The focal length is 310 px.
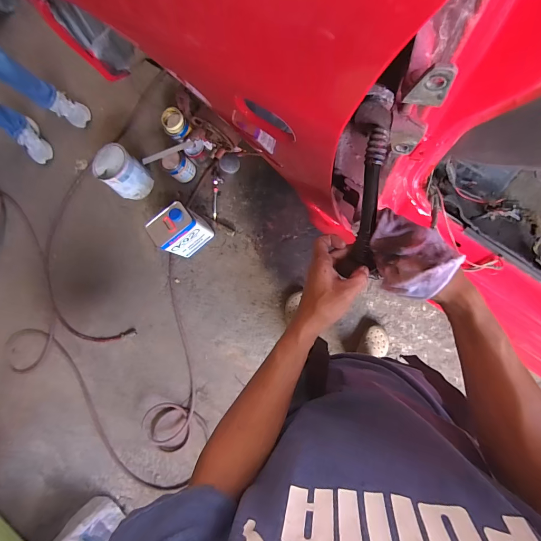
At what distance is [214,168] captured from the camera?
4.739 ft

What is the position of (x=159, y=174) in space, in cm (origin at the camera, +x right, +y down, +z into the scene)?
(-54.1, -47.2, 150.7)

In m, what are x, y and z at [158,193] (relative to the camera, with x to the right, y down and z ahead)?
(-0.558, -0.385, 1.540)

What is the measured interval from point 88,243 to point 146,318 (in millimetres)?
465

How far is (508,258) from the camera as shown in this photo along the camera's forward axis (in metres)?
0.604

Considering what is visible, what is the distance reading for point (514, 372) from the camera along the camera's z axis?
29.6 cm

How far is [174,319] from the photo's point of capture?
4.759 feet

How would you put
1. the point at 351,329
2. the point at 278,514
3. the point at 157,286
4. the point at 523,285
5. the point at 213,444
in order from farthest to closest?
the point at 157,286, the point at 351,329, the point at 523,285, the point at 213,444, the point at 278,514

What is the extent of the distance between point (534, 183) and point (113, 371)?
1664 mm

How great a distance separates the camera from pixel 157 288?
1.452 metres

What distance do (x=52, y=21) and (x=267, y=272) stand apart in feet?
3.291

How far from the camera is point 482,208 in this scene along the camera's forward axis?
73.0cm

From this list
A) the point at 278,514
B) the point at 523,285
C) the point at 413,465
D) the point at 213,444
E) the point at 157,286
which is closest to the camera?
the point at 278,514

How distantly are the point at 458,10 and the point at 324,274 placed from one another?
0.247 m

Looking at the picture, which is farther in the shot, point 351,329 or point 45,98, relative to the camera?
point 45,98

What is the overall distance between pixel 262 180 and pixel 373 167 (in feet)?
3.478

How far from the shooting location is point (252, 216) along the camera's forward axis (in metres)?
1.405

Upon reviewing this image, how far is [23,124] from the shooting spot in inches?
64.16

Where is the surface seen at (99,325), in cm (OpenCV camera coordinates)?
(-78.6, 25.1, 144.0)

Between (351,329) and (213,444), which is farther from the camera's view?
(351,329)

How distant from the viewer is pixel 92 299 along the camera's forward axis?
4.832ft

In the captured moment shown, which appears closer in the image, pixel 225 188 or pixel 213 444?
pixel 213 444

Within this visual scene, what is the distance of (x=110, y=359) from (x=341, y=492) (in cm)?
144.2
